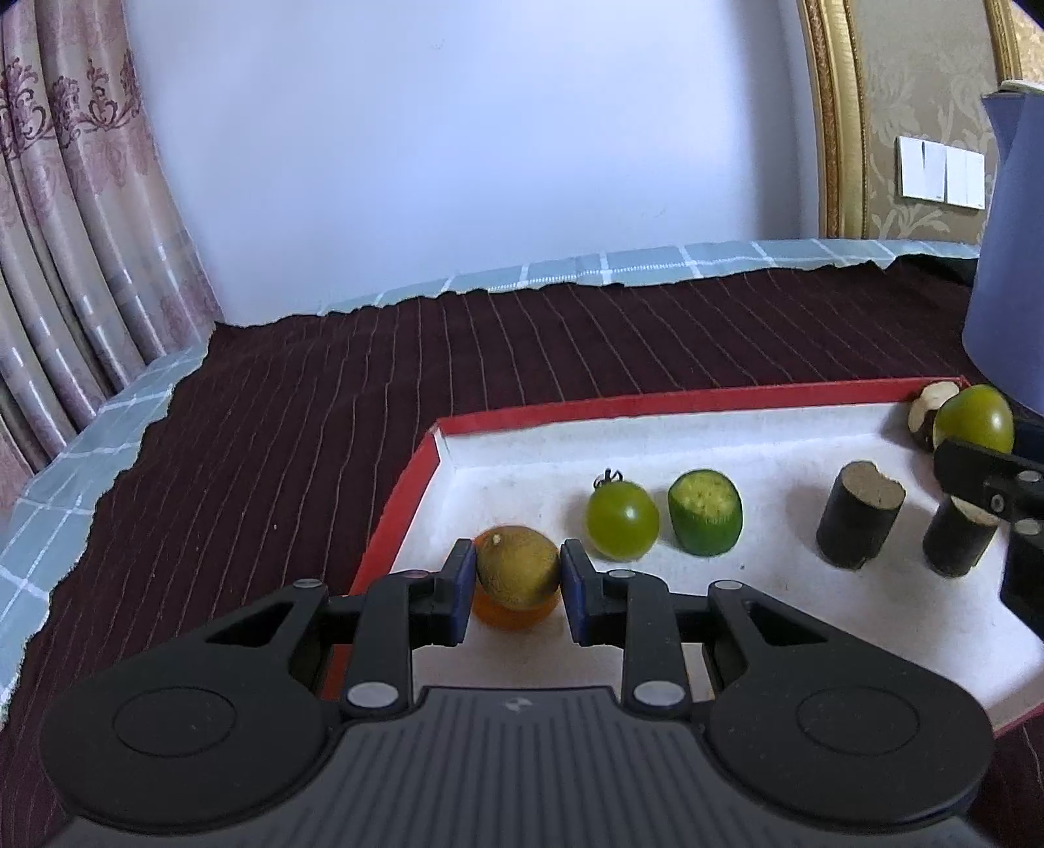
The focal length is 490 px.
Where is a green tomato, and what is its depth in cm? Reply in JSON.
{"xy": [621, 511], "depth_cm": 19.2}
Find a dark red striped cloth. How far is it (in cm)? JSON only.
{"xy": [277, 454], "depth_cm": 33.0}
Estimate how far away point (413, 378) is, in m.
0.373
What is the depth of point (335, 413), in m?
0.355
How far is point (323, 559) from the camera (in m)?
0.241
